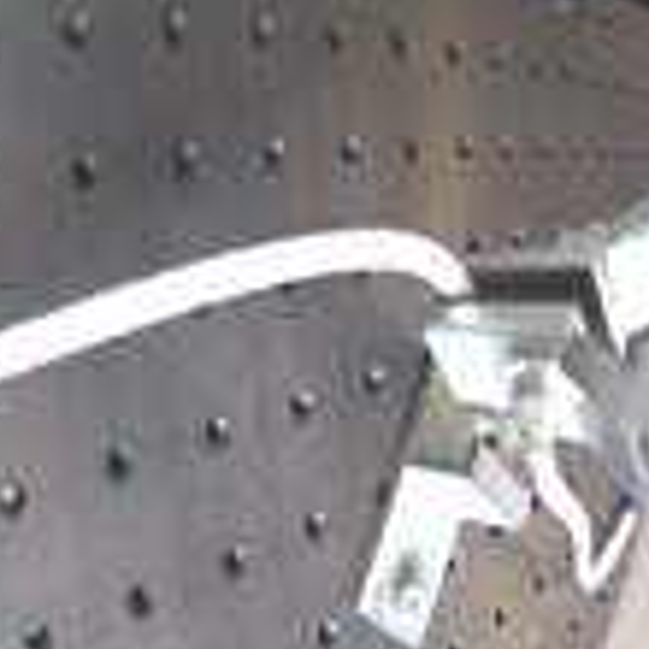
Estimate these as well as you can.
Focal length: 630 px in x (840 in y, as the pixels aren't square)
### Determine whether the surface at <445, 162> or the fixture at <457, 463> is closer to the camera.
fixture at <457, 463>

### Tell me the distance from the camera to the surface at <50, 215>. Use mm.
126

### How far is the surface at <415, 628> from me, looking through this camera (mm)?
183

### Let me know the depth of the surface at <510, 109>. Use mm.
220

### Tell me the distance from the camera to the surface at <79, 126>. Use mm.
130

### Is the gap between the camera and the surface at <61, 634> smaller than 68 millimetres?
nope

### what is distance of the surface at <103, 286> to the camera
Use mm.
133

